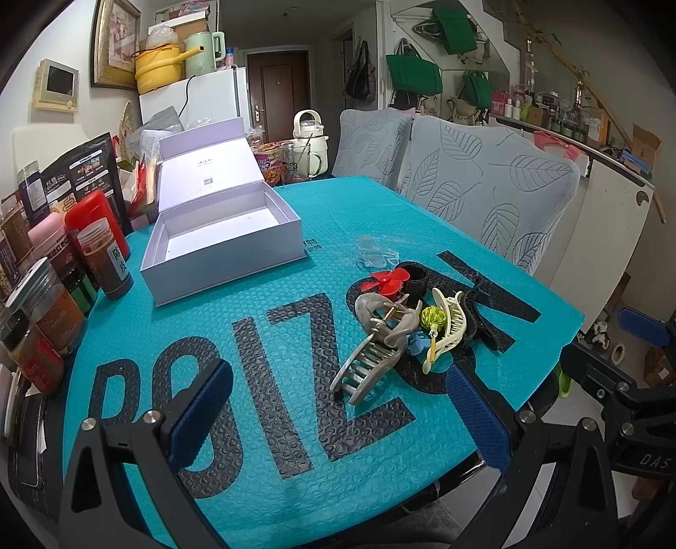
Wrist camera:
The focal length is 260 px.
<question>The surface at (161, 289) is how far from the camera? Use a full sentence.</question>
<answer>From the viewpoint of this photo, the surface at (161, 289) is 0.277 m away.</answer>
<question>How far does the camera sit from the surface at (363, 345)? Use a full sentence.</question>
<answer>Relative to the camera, the surface at (363, 345) sits at a depth of 0.214 m.</answer>
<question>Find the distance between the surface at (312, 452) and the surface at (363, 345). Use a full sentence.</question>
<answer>As the crow flies, the surface at (312, 452) to the surface at (363, 345) is 0.098 m.</answer>
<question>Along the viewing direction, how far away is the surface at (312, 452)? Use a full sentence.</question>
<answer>The estimated depth of the surface at (312, 452) from the camera is 0.160 m.</answer>
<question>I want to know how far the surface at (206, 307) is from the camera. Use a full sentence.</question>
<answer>In this image, the depth of the surface at (206, 307) is roughly 0.284 m.</answer>
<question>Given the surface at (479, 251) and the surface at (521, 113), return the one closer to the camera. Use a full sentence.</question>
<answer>In the depth comparison of the surface at (479, 251) and the surface at (521, 113), the closer one is the surface at (479, 251).</answer>
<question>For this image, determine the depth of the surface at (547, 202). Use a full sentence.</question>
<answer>The depth of the surface at (547, 202) is 0.339 m.</answer>
